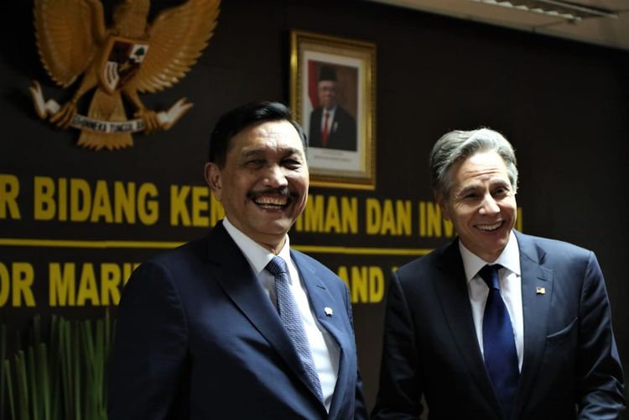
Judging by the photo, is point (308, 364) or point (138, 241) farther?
point (138, 241)

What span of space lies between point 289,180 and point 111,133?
231 cm

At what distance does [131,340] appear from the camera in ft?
6.58

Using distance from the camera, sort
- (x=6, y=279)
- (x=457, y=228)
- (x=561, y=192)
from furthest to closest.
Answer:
(x=561, y=192) → (x=6, y=279) → (x=457, y=228)

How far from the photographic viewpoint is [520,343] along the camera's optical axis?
7.95 ft

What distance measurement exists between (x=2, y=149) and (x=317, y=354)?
237 cm

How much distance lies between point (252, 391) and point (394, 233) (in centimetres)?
350

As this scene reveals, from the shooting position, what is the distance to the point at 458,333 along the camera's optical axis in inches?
96.7

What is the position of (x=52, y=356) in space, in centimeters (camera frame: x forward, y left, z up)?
(397, 110, -62)

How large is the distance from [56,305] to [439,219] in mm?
2483

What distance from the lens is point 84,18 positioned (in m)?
4.21

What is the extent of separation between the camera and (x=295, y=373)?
2.06 m

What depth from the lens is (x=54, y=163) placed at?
4148mm

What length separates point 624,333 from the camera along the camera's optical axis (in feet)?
21.3

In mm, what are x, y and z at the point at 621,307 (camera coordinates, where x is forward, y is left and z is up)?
(6547, -2133, -672)

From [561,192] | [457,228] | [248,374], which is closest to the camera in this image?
[248,374]

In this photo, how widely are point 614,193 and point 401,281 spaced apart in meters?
4.46

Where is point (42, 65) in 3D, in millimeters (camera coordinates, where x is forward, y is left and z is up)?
(4109, 1185, 626)

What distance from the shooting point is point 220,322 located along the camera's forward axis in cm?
204

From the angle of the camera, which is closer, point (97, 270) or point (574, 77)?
point (97, 270)

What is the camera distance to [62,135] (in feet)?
13.7

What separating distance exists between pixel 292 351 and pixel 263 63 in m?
3.06

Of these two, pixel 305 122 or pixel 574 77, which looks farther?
pixel 574 77
